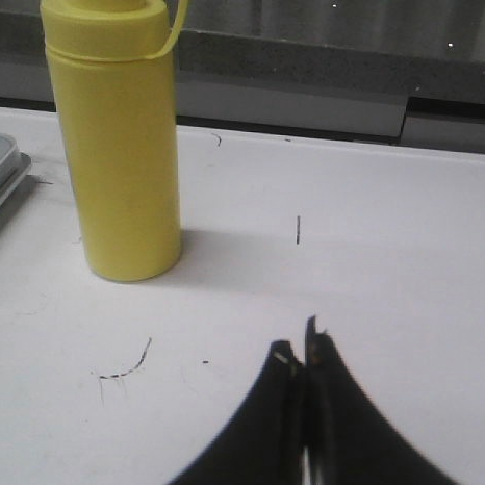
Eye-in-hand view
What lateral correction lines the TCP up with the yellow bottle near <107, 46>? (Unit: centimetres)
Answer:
left: 9.1 centimetres
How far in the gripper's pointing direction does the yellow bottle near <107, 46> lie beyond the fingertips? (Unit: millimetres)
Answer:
159 millimetres
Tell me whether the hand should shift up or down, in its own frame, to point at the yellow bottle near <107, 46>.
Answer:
up
